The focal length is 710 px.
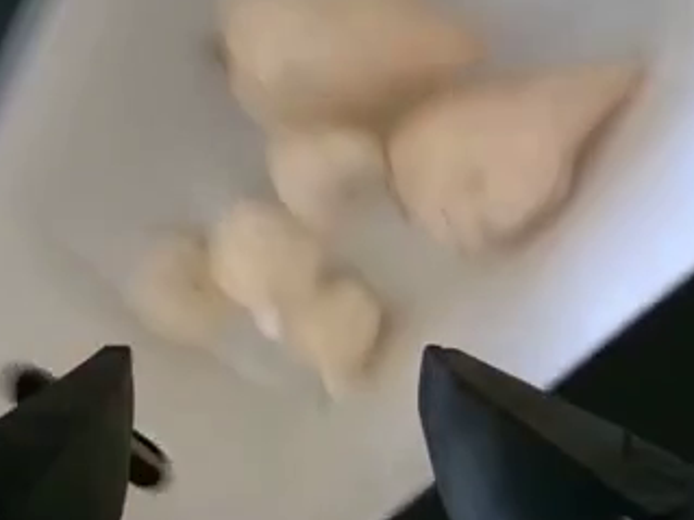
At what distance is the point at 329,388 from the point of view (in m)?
0.26

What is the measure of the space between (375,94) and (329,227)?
4.5 cm

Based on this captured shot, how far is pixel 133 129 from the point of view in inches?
8.61

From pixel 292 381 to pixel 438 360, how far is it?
16.1 cm

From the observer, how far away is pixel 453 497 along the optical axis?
0.10 metres

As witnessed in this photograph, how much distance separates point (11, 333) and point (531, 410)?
0.22m

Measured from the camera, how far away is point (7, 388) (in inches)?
9.90

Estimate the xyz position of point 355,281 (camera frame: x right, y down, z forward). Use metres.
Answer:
(0.002, 0.007, 0.239)

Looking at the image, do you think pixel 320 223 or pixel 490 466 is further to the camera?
pixel 320 223

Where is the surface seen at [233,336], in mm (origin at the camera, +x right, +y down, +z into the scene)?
(-41, 27, 250)

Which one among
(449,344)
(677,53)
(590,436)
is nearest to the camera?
(590,436)

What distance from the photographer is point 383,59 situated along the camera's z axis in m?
0.21

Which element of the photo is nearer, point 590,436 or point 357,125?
point 590,436

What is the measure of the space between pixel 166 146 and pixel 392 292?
88 mm

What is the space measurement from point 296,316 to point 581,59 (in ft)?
0.38

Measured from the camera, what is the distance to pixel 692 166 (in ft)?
0.71

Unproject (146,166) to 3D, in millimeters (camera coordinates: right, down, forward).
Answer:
(-66, -31, 224)

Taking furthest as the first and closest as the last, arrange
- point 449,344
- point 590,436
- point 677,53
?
point 449,344, point 677,53, point 590,436

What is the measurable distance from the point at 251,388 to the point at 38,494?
0.656 feet

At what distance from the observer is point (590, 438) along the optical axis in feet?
0.26

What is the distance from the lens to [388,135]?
22.0cm

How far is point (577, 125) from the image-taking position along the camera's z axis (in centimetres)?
20.9
